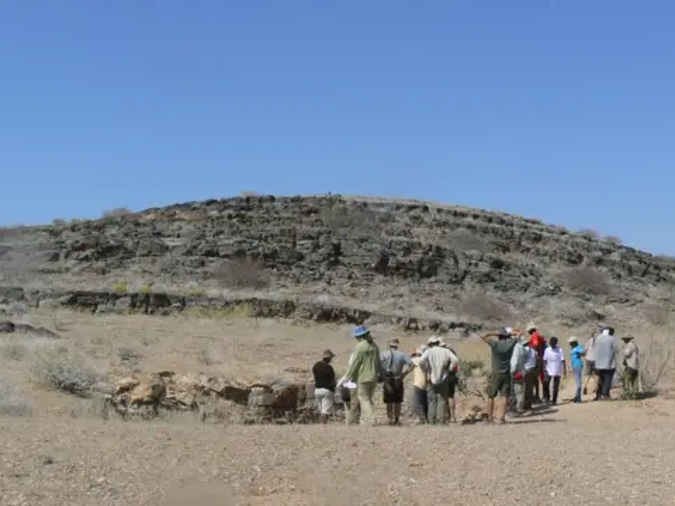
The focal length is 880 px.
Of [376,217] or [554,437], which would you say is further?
[376,217]

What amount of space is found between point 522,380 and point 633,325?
90.1 ft

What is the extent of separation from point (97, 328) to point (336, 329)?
9.59 metres

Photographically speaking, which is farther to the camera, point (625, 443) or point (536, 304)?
point (536, 304)

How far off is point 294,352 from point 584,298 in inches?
908

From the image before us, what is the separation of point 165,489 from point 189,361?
1620cm

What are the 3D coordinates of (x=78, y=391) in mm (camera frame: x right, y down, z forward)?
(-4545, 2431, 15698)

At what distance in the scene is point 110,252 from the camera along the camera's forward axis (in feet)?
146

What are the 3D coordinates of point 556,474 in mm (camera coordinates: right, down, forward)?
(2109, 2138, 8406)

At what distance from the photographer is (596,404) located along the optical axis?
16.6 meters

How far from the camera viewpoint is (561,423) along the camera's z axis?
1347 centimetres

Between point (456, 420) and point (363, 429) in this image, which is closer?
point (363, 429)

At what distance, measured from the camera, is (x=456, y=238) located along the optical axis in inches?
2136

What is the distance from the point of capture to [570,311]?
41.6 metres

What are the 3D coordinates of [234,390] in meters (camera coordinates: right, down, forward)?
(-1.83, 2.44, 15.75)

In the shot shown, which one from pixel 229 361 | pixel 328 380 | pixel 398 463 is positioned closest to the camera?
pixel 398 463

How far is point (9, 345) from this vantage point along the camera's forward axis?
72.3ft

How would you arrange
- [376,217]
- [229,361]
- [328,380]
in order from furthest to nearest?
[376,217]
[229,361]
[328,380]

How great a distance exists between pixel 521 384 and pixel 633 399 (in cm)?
245

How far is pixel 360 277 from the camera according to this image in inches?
1740

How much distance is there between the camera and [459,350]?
30.1m

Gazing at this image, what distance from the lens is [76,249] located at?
44.9 metres

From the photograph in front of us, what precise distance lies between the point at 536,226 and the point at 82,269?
33.0 metres
